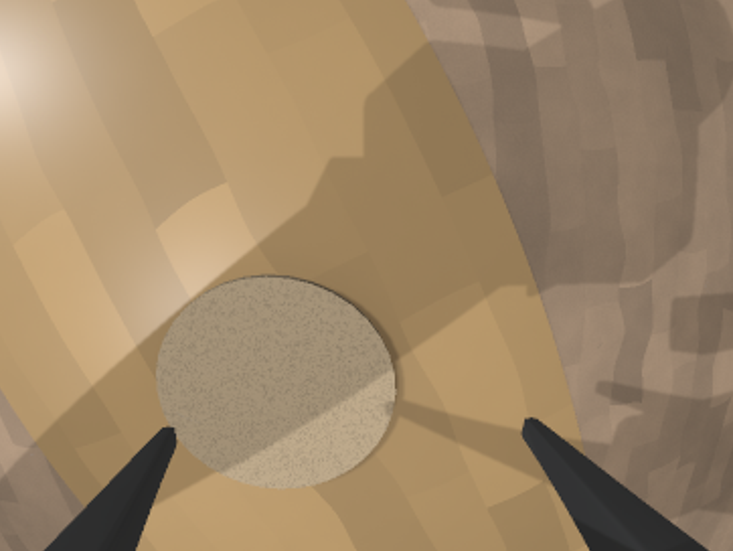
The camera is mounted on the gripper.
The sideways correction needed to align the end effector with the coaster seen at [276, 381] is 2.5cm to the left.
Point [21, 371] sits 16.4cm from the gripper's fingertips.
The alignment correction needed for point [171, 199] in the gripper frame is 6.3cm to the left and 5.3cm up.
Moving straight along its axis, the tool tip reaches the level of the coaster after 6.0cm.
